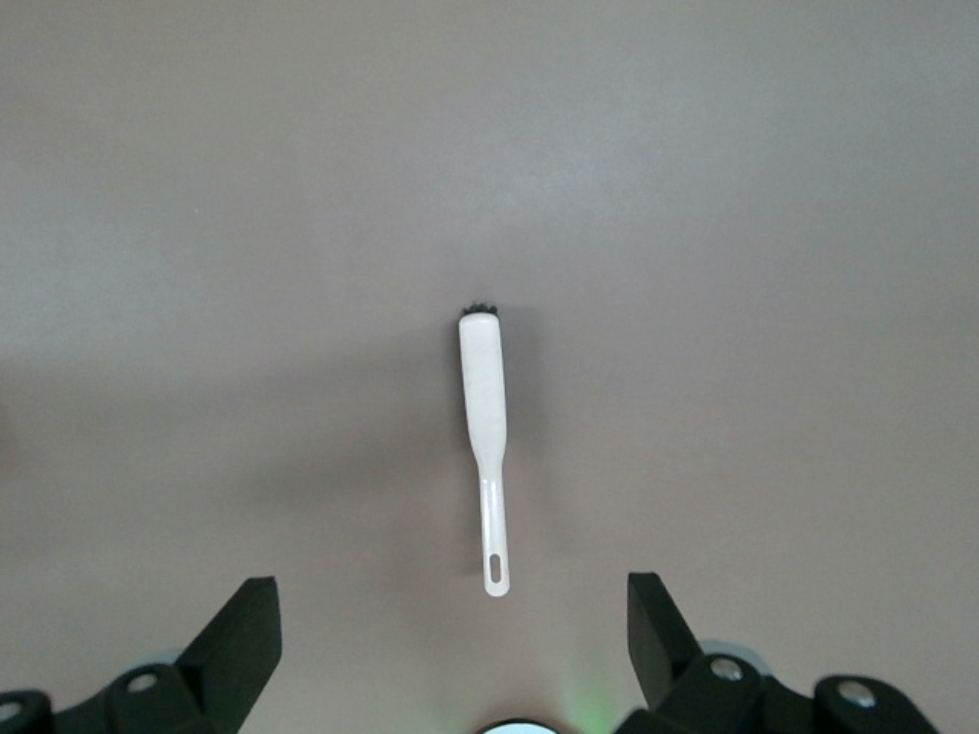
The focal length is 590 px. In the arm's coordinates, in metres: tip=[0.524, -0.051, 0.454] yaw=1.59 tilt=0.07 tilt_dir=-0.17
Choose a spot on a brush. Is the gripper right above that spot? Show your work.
Brush: pixel (487, 445)
Where the gripper would land: (483, 350)
Error right in the picture ~ 0.002 m
Error up in the picture ~ -0.098 m
Picture right, in the arm's axes = (cos(yaw), sin(yaw)) = (cos(1.59), sin(1.59)) = (-0.019, 1.000)
Picture up, in the arm's axes = (-sin(yaw), cos(yaw)) = (-1.000, -0.019)
Move = error right * picture right + error up * picture up = 0.002 * (-0.019, 1.000) + (-0.098) * (-1.000, -0.019) = (0.098, 0.004) m
New position = tip + move = (0.524, -0.051) + (0.098, 0.004) = (0.622, -0.047) m
Length of the move = sqrt(0.098**2 + 0.004**2) = 0.098 m
Lined up (within 0.02 m)? 0.098 >= 0.02, so no
